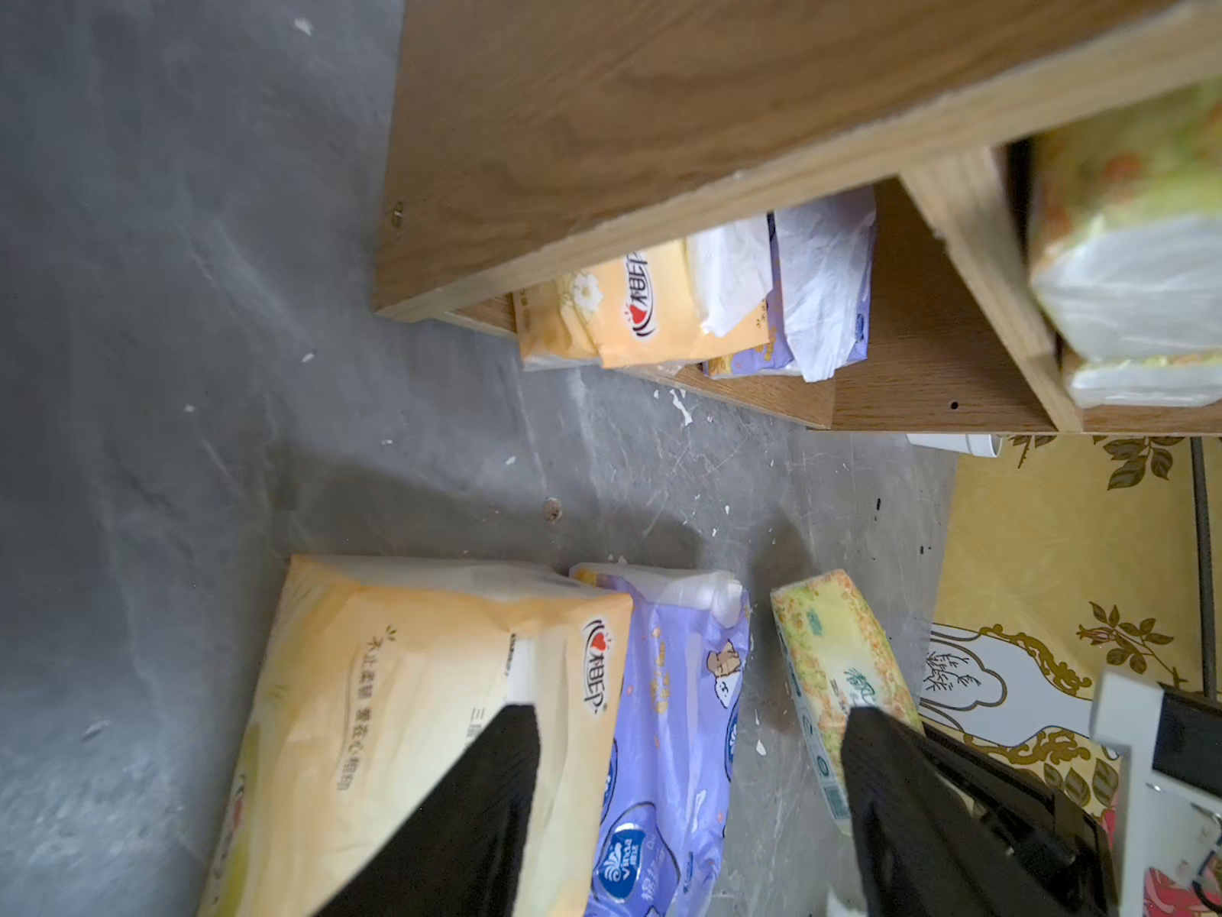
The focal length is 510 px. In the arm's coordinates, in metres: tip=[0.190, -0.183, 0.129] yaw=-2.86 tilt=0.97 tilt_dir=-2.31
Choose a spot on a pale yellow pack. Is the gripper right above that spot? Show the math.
Pale yellow pack: at (405, 647)
Where the gripper would land: (476, 637)
Gap right in the picture ≈ -0.018 m
Gap up in the picture ≈ 0.003 m
Picture right, in the arm's axes = (cos(yaw), sin(yaw)) = (cos(-2.86), sin(-2.86)) = (-0.961, -0.278)
Picture up, in the arm's axes = (-sin(yaw), cos(yaw)) = (0.278, -0.961)
Move = gap right * picture right + gap up * picture up = -0.018 * (-0.961, -0.278) + 0.003 * (0.278, -0.961) = (0.018, 0.002) m
Target = tip + move = (0.190, -0.183) + (0.018, 0.002) = (0.208, -0.181) m
Length of the move = sqrt(0.018^2 + 0.002^2) = 0.018 m
Lined up (within 0.02 m)? 0.018 < 0.02, so yes
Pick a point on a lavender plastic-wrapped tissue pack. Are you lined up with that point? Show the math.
Lavender plastic-wrapped tissue pack: at (670, 772)
Where the gripper would land: (476, 637)
Gap right in the picture ≈ 0.081 m
Gap up in the picture ≈ -0.074 m
Picture right, in the arm's axes = (cos(yaw), sin(yaw)) = (cos(-2.86), sin(-2.86)) = (-0.961, -0.278)
Picture up, in the arm's axes = (-sin(yaw), cos(yaw)) = (0.278, -0.961)
Move = gap right * picture right + gap up * picture up = 0.081 * (-0.961, -0.278) + (-0.074) * (0.278, -0.961) = (-0.098, 0.049) m
Target = tip + move = (0.190, -0.183) + (-0.098, 0.049) = (0.092, -0.134) m
Length of the move = sqrt((-0.098)^2 + 0.049^2) = 0.110 m
Lined up (within 0.02 m)? 0.110 >= 0.02, so no
